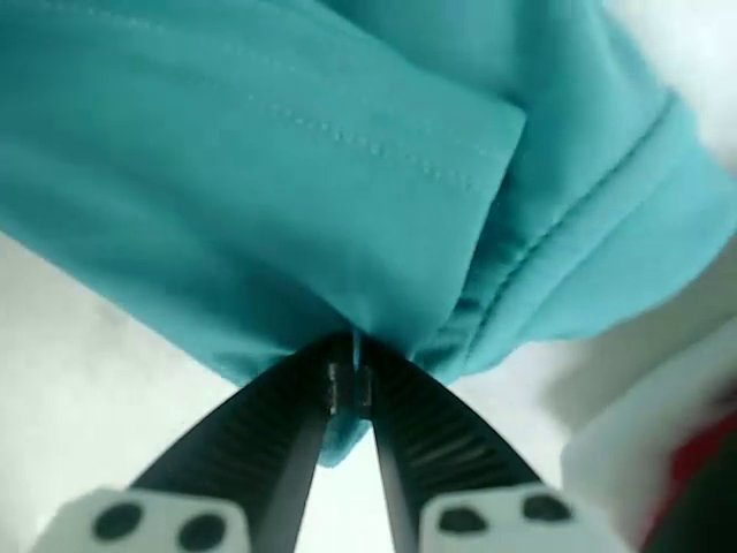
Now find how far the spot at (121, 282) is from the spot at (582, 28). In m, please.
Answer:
about 0.122 m
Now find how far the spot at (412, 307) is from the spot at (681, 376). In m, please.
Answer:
about 0.067 m
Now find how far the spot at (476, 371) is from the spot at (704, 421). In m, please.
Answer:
about 0.052 m
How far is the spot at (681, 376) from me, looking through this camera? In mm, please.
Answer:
about 126 mm
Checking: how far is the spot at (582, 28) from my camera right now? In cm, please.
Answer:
about 9.8 cm
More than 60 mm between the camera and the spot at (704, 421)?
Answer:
yes
